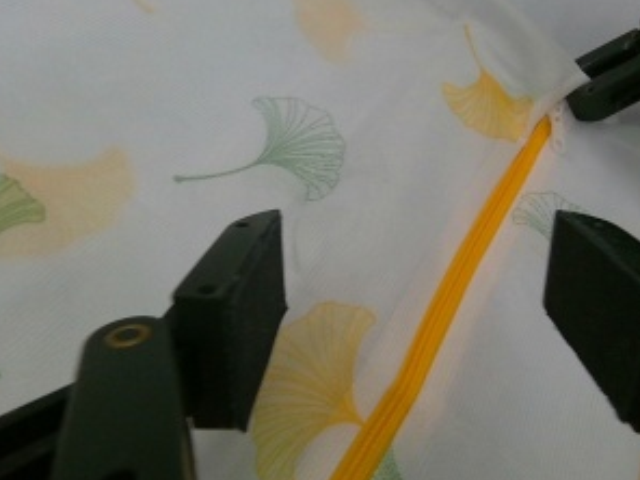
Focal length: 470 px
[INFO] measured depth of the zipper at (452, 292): 172 millimetres.
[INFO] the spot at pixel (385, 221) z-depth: 177 millimetres.
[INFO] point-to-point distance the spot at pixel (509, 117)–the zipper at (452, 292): 97 millimetres.
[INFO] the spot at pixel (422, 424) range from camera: 151 millimetres.
